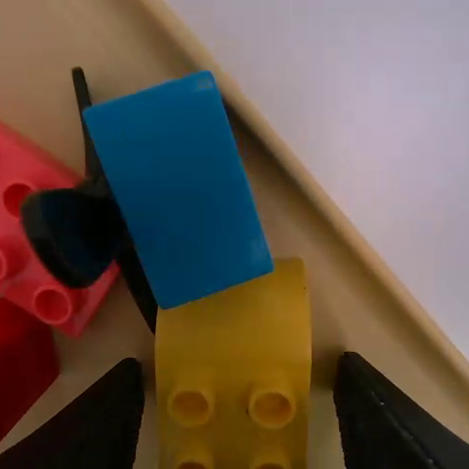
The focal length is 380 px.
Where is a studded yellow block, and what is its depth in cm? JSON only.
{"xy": [234, 347], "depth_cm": 7.7}
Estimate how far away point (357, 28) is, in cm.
8.4
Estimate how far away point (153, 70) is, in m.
0.084
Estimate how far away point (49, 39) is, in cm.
8.3
